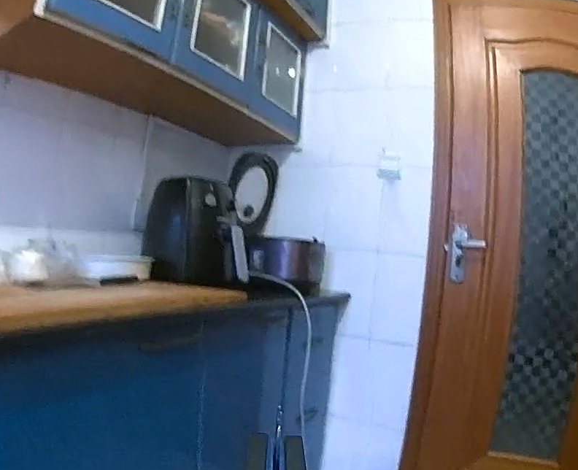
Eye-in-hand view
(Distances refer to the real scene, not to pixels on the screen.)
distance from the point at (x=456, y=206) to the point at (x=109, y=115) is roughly 1084mm
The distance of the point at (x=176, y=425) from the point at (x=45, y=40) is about 821mm.
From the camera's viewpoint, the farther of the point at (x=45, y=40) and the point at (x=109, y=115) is the point at (x=109, y=115).
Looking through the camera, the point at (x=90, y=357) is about 578mm away.
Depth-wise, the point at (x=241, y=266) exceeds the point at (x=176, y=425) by 377mm.
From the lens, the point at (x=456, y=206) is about 1378mm away.
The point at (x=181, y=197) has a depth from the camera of 1129mm.
